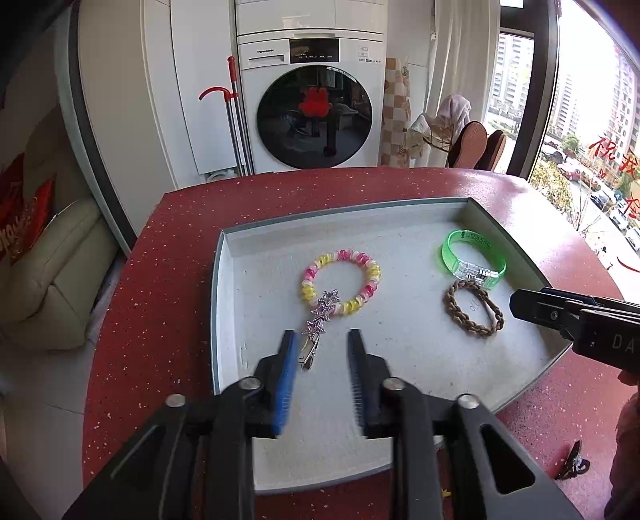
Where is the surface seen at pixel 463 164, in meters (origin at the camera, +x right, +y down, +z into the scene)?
(0.489, -0.379, 0.694)

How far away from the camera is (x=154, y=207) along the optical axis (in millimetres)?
736

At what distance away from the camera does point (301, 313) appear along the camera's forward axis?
0.636ft

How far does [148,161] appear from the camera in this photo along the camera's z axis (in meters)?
0.606

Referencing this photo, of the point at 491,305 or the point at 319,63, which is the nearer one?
the point at 491,305

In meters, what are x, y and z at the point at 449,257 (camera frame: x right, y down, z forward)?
(0.123, -0.016, 0.217)

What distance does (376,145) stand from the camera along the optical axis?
42.10 inches

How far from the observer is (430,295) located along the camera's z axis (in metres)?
0.200

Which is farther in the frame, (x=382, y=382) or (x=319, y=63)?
(x=319, y=63)

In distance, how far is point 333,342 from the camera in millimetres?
175

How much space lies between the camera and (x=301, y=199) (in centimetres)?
31.2

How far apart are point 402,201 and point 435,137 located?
2.533 ft

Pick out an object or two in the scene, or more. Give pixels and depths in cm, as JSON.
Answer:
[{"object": "washing machine", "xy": [312, 100], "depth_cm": 82.7}, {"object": "star hair clip", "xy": [318, 326], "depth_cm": 17.4}]

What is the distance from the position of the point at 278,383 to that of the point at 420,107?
138.7cm

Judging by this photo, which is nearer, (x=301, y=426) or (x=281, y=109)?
(x=301, y=426)

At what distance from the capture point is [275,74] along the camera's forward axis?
714 mm

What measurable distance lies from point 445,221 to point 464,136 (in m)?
0.619

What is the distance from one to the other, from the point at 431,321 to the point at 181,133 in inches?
41.57
